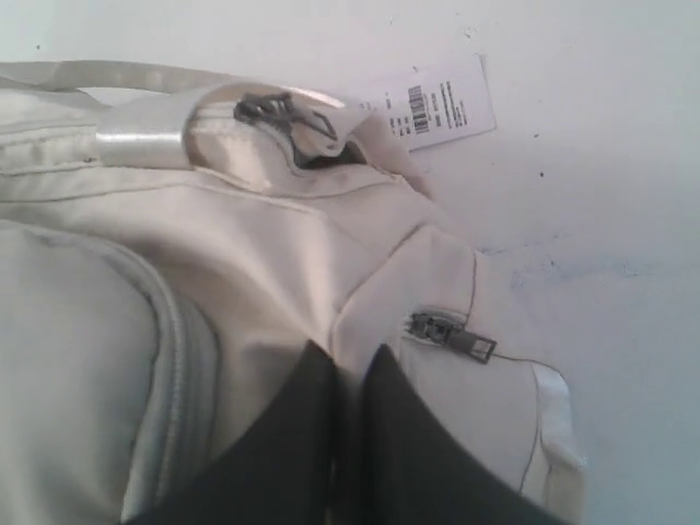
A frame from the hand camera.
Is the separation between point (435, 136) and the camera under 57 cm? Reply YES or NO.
YES
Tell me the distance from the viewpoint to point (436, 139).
31.8 cm
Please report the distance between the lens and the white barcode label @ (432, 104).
32.3 cm
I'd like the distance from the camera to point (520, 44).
31.1 cm
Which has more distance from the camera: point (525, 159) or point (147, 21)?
point (147, 21)
